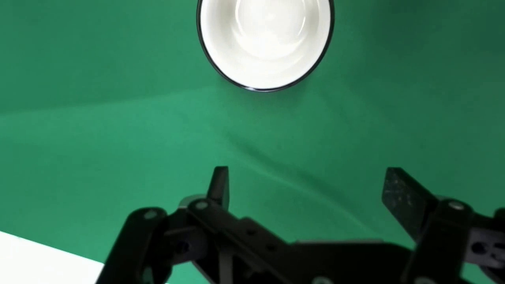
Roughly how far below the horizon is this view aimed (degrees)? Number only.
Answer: 59
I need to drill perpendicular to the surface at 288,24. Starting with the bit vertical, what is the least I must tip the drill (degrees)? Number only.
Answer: 2
